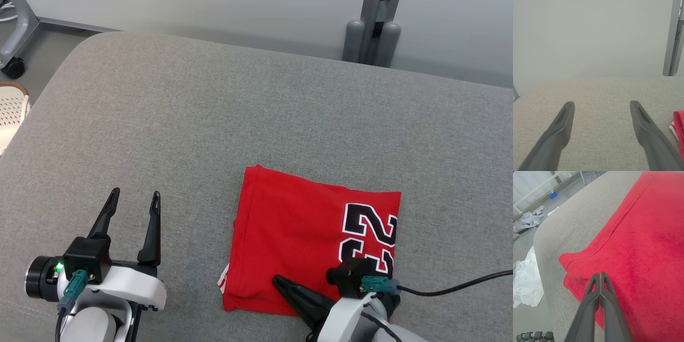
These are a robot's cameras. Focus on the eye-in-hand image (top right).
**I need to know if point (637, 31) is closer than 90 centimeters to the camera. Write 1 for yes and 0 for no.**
1

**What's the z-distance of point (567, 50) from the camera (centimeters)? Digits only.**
76.3

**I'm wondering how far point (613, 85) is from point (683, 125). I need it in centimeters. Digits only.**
23.1

